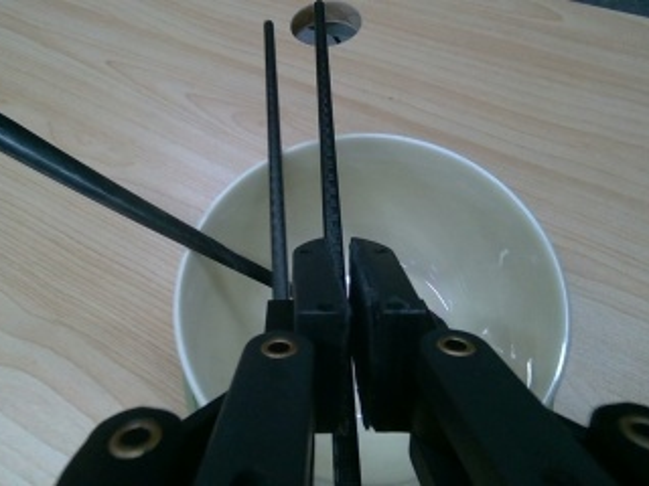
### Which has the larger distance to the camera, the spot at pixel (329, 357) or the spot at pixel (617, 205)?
The spot at pixel (617, 205)

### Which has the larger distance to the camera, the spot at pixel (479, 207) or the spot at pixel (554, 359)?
The spot at pixel (479, 207)

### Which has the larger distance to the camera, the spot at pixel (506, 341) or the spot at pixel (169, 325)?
The spot at pixel (169, 325)

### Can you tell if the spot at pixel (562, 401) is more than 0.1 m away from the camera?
Yep

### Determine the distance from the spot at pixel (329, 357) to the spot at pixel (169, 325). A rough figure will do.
0.16 m

